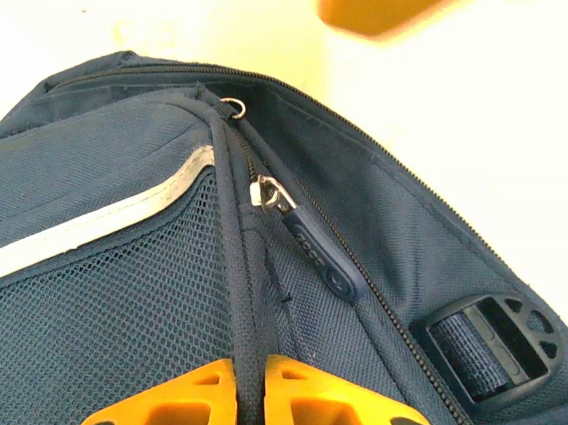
### In the wrist cam, what up/down offset separates the end effector's pointing axis from the student bag at (81,175), in meters? Roughly is fine. Answer in a sentence.
It's 0.03 metres up.

### Robot, is the buckle at (488,339) under 0.1 metres from your finger tips?
Yes

### Would the student bag at (81,175) remain out ahead of the end effector after it moves 0.1 metres forward?
No

### You're trying to reach the student bag at (81,175). Move left or right? Tell me briefly.
Hmm, left.

